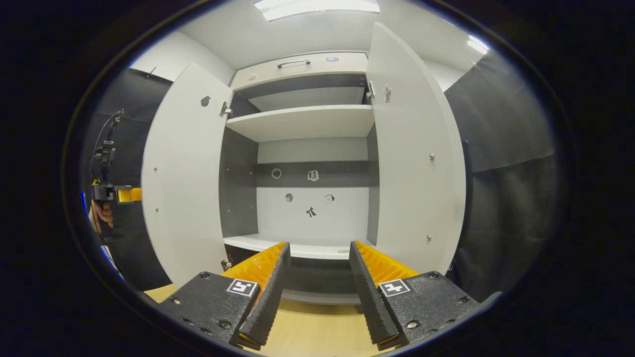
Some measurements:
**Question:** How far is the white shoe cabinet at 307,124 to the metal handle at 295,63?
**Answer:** 27.2 centimetres

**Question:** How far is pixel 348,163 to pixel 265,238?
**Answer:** 50.3 centimetres

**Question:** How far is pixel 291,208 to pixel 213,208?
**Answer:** 35.7 centimetres

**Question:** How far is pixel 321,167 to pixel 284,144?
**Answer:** 21.5 centimetres

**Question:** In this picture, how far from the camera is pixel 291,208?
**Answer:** 71.1 centimetres

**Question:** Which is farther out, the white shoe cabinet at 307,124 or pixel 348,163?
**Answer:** Pixel 348,163

